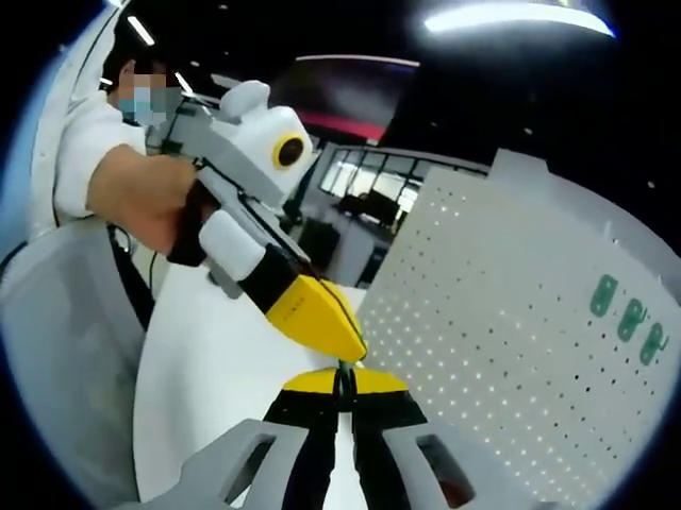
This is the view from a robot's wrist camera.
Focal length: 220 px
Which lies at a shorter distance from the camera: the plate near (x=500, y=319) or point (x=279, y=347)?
The plate near (x=500, y=319)

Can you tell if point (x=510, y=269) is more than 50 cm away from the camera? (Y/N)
N

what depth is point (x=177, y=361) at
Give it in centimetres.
21.4 cm

